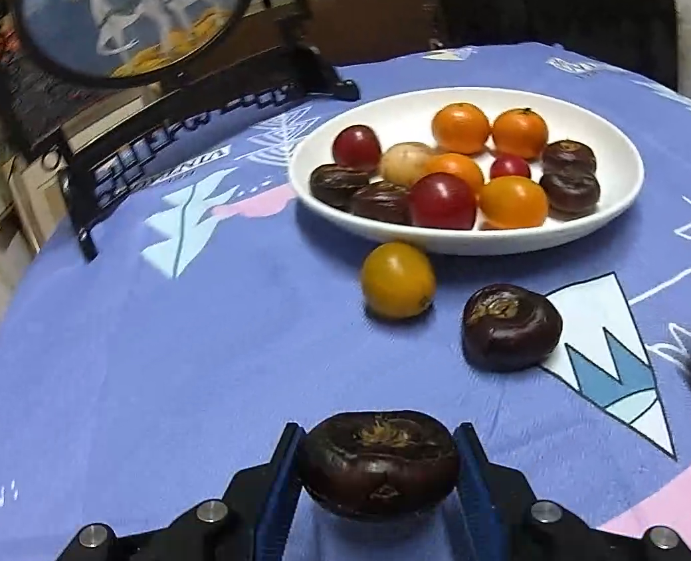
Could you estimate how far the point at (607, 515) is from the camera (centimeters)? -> roughly 10.7 cm
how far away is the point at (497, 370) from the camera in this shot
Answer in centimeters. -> roughly 16.9 cm
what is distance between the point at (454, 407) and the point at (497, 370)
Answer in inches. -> roughly 1.1 in
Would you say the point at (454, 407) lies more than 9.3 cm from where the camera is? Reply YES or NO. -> YES
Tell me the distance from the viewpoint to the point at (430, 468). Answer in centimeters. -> roughly 9.1 cm
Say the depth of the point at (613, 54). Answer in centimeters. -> roughly 109.7 cm
